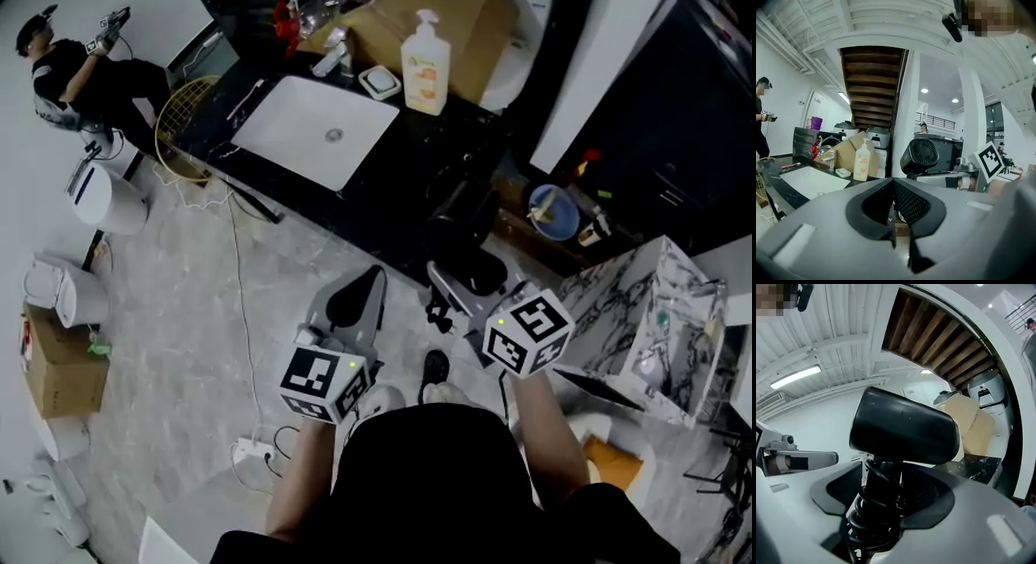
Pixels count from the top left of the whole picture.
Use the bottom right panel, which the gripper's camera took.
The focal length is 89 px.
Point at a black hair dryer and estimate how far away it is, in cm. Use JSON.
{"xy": [901, 426], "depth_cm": 7.1}
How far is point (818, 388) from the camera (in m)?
2.46
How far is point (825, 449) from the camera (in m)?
2.40
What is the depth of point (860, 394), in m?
2.87
